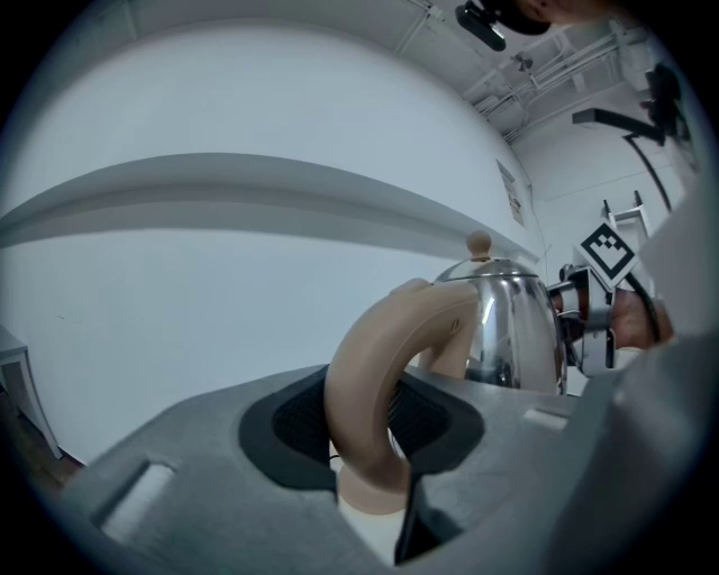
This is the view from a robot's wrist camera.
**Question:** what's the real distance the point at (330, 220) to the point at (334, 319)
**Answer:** My estimate is 297 mm.

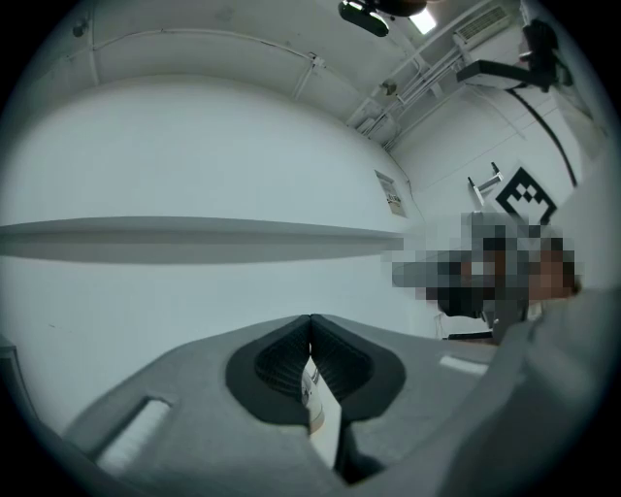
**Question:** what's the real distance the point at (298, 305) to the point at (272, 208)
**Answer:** My estimate is 470 mm.

